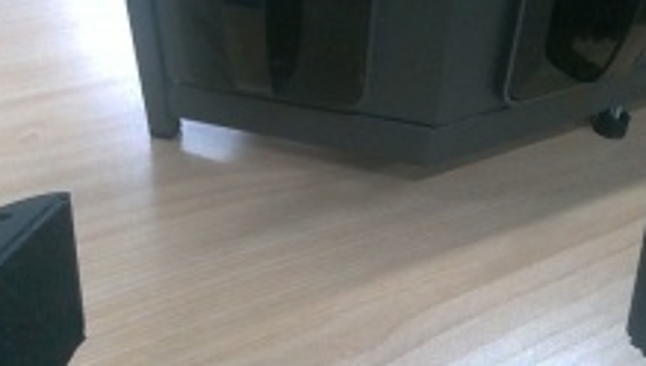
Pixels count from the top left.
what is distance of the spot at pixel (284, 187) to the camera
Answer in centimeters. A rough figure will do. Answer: About 29 centimeters from the camera.
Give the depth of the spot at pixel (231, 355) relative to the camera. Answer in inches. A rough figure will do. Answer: Roughly 9 inches from the viewpoint.
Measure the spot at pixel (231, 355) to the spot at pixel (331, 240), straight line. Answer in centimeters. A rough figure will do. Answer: I get 7 centimeters.
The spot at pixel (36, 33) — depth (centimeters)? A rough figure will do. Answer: Approximately 39 centimeters.
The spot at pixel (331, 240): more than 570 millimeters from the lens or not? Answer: Nope
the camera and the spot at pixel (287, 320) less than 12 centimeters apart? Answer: Nope
